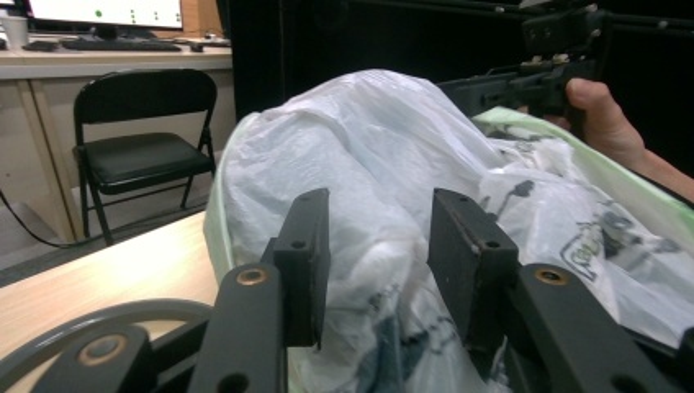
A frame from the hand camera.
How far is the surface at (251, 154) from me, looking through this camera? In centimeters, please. 16.2 centimeters
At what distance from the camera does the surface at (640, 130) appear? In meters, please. 0.995 meters
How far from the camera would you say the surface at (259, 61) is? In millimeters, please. 1521 millimeters
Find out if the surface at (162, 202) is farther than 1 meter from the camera Yes
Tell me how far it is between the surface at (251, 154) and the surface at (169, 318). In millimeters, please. 338 millimeters
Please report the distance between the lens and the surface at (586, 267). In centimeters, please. 9.6 centimeters
